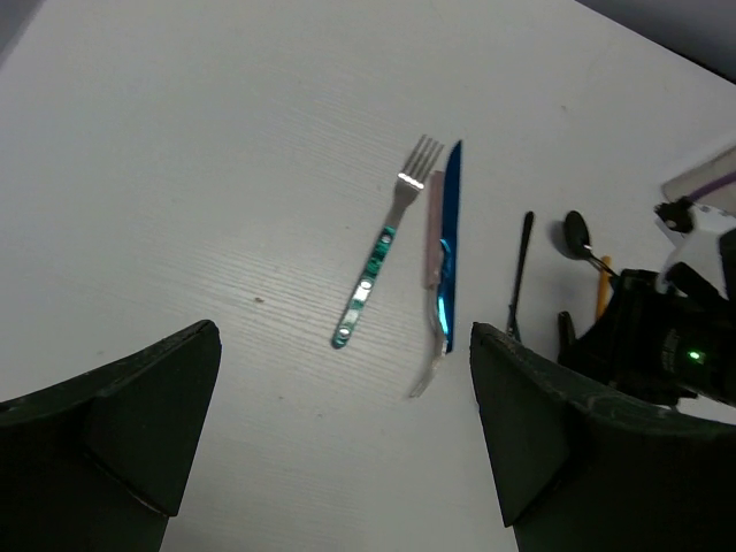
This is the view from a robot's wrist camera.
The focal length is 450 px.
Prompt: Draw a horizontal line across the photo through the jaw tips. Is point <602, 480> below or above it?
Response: below

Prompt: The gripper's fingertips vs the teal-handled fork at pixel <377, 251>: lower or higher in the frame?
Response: lower

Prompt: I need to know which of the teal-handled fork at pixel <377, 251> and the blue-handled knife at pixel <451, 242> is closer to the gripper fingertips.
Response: teal-handled fork

